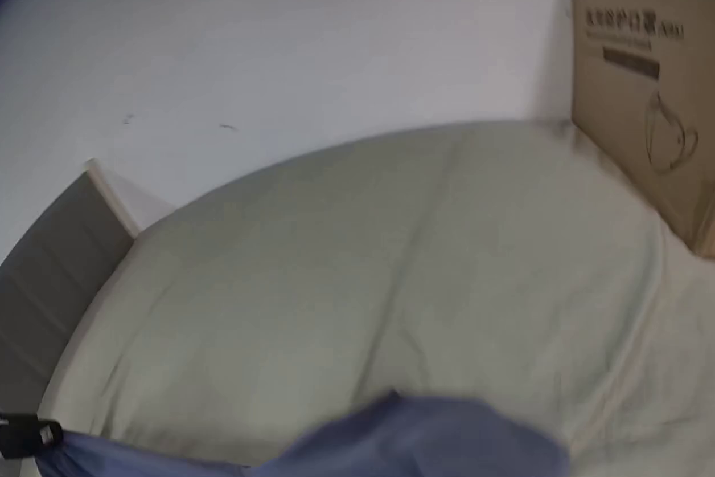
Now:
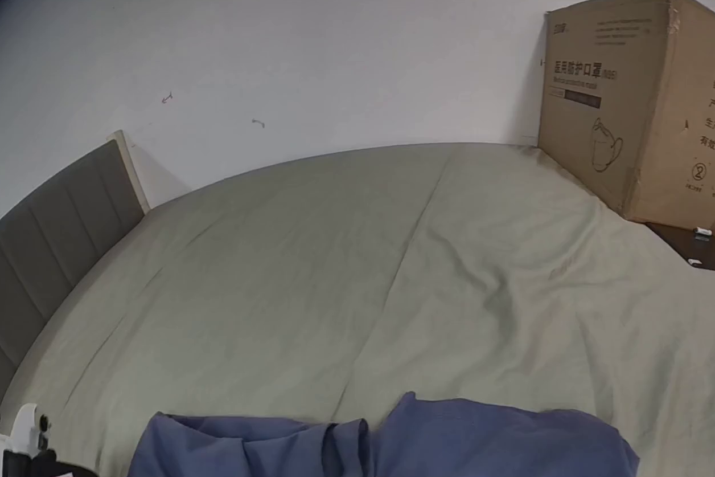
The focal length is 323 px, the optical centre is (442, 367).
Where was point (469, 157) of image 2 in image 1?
[481, 147]
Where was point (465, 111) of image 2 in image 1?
[476, 82]
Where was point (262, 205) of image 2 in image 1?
[221, 250]
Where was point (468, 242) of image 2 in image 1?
[454, 347]
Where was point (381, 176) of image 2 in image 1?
[360, 194]
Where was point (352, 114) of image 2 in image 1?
[334, 102]
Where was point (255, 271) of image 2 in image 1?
[193, 387]
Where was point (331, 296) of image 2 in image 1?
[262, 462]
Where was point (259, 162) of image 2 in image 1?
[240, 170]
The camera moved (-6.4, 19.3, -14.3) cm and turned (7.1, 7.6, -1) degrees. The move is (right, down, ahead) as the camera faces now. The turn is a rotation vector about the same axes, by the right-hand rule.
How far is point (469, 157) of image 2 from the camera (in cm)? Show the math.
Same point in image 1: (481, 147)
Lens distortion: too large to triangulate
Depth by eye: about 74.8 cm
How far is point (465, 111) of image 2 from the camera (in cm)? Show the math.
Same point in image 1: (476, 82)
Lens distortion: too large to triangulate
Depth by eye: about 82.7 cm
